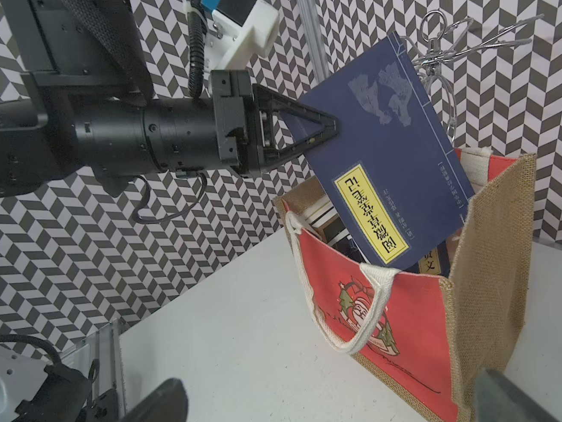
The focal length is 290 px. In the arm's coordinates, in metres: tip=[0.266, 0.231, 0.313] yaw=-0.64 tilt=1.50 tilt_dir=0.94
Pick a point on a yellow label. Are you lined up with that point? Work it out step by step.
Yellow label: pixel (355, 186)
Spot straight below the gripper: below the image
Error right in the image ≈ 0.039 m
Error up in the image ≈ 0.205 m
Image right, in the arm's axes = (cos(yaw), sin(yaw)) = (cos(-0.64), sin(-0.64)) = (0.802, -0.597)
Image up, in the arm's axes = (-sin(yaw), cos(yaw)) = (0.597, 0.802)
Move = error right × image right + error up × image up = 0.039 × (0.802, -0.597) + 0.205 × (0.597, 0.802) = (0.154, 0.141) m
Goal = tip + move = (0.266, 0.231) + (0.154, 0.141) = (0.420, 0.372) m
Length of the move = √(0.154² + 0.141²) = 0.209 m
Lined up (within 0.02 m)? 0.209 ≥ 0.02, so no
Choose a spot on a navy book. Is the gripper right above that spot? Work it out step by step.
Navy book: pixel (389, 170)
Spot straight below the gripper: below the image
Error right in the image ≈ 0.076 m
Error up in the image ≈ 0.216 m
Image right, in the arm's axes = (cos(yaw), sin(yaw)) = (cos(-0.64), sin(-0.64)) = (0.802, -0.597)
Image up, in the arm's axes = (-sin(yaw), cos(yaw)) = (0.597, 0.802)
Move = error right × image right + error up × image up = 0.076 × (0.802, -0.597) + 0.216 × (0.597, 0.802) = (0.190, 0.128) m
Goal = tip + move = (0.266, 0.231) + (0.190, 0.128) = (0.456, 0.359) m
Length of the move = √(0.190² + 0.128²) = 0.229 m
Lined up (within 0.02 m)? 0.229 ≥ 0.02, so no
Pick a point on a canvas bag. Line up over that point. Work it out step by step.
Canvas bag: pixel (446, 329)
Spot straight below the gripper: below the image
Error right in the image ≈ 0.086 m
Error up in the image ≈ 0.103 m
Image right, in the arm's axes = (cos(yaw), sin(yaw)) = (cos(-0.64), sin(-0.64)) = (0.802, -0.597)
Image up, in the arm's axes = (-sin(yaw), cos(yaw)) = (0.597, 0.802)
Move = error right × image right + error up × image up = 0.086 × (0.802, -0.597) + 0.103 × (0.597, 0.802) = (0.130, 0.031) m
Goal = tip + move = (0.266, 0.231) + (0.130, 0.031) = (0.396, 0.262) m
Length of the move = √(0.130² + 0.031²) = 0.134 m
Lined up before the move (within 0.02 m)? 0.134 ≥ 0.02, so no
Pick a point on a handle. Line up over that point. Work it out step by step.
Handle: pixel (380, 276)
Spot straight below the gripper: below the image
Error right in the image ≈ 0.043 m
Error up in the image ≈ 0.122 m
Image right, in the arm's axes = (cos(yaw), sin(yaw)) = (cos(-0.64), sin(-0.64)) = (0.802, -0.597)
Image up, in the arm's axes = (-sin(yaw), cos(yaw)) = (0.597, 0.802)
Move = error right × image right + error up × image up = 0.043 × (0.802, -0.597) + 0.122 × (0.597, 0.802) = (0.107, 0.072) m
Goal = tip + move = (0.266, 0.231) + (0.107, 0.072) = (0.373, 0.303) m
Length of the move = √(0.107² + 0.072²) = 0.129 m
Lined up before the move (within 0.02 m)? 0.129 ≥ 0.02, so no
